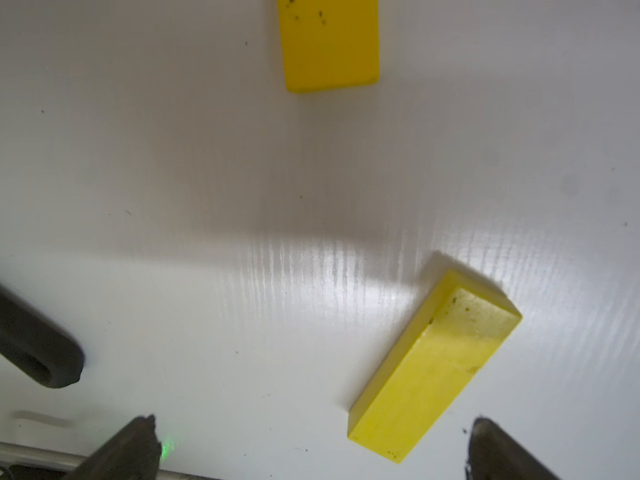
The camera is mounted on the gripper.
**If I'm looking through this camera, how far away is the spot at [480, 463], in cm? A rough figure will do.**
Around 9 cm.

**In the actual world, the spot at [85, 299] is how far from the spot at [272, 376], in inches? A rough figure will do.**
Around 4 in.

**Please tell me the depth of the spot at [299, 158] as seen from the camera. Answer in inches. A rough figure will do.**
Around 5 in.

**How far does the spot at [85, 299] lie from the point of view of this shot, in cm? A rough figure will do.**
Around 16 cm.

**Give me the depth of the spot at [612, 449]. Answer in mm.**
Around 147 mm.

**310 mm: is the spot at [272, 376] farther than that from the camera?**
Nope.

